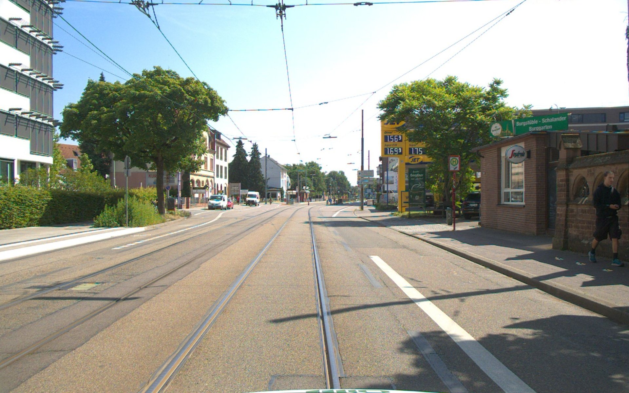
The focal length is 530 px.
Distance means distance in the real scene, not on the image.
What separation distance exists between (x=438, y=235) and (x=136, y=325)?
51.4 feet

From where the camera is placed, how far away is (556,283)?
9224 millimetres

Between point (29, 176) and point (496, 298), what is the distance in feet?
126

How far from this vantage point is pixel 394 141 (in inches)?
1745

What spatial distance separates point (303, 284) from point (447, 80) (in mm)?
29771

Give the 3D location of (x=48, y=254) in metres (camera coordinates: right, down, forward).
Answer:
(-8.46, 1.83, 16.53)

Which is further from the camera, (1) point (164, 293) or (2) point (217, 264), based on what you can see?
(2) point (217, 264)

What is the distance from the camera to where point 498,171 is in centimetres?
2190

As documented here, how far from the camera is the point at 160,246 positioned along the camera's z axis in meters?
17.7

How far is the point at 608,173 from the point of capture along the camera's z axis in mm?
10889

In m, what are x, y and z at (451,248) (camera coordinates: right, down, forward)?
(3.89, 1.54, 15.59)

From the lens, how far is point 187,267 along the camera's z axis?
39.7 feet

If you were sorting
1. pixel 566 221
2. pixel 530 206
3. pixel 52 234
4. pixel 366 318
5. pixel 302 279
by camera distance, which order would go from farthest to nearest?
1. pixel 52 234
2. pixel 530 206
3. pixel 566 221
4. pixel 302 279
5. pixel 366 318

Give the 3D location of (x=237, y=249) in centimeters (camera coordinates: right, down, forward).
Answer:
(-251, 163, 1607)

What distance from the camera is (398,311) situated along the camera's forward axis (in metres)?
7.12

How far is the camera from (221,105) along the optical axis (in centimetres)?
3491

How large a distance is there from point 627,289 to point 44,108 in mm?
44584

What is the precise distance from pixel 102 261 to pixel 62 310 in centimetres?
665

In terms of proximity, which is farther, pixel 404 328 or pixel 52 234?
pixel 52 234

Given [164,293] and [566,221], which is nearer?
[164,293]

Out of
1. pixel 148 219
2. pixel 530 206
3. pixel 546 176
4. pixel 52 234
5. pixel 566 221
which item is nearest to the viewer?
pixel 566 221

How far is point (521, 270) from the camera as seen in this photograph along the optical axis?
1092 centimetres

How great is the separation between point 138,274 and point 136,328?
467 cm
